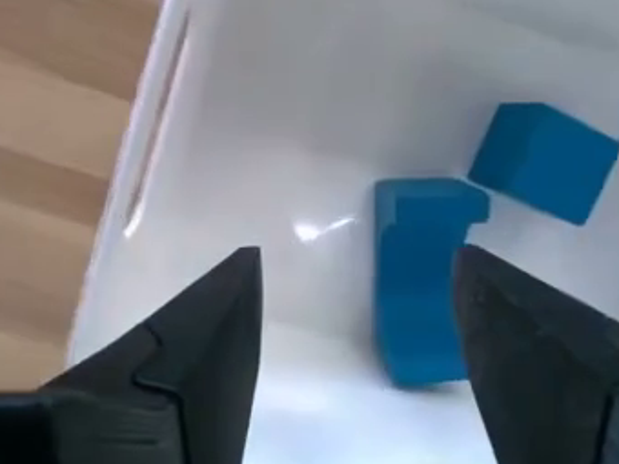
Carrying the blue block located at (545, 159) to the white bin located at (363, 19) means a horizontal move to the left in the frame.
Vertical direction in the photo, the blue block located at (545, 159) to the white bin located at (363, 19): up.
